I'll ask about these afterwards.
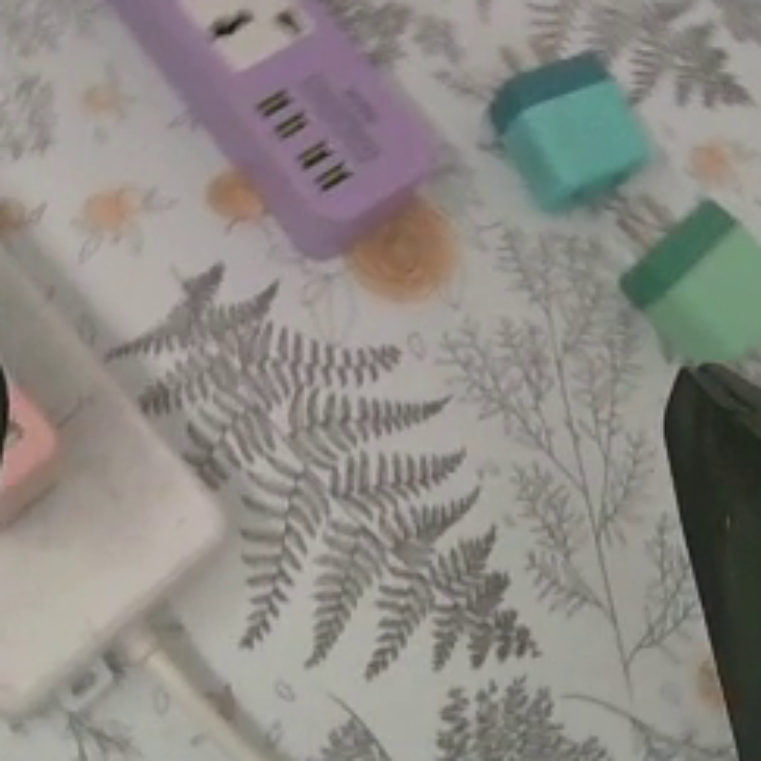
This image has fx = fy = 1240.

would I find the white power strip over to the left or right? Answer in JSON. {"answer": "left"}
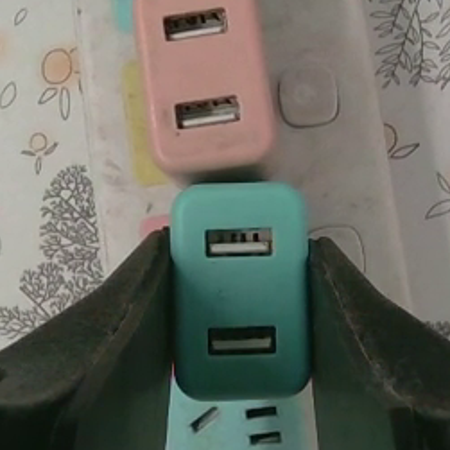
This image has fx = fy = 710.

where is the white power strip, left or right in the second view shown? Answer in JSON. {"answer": "right"}
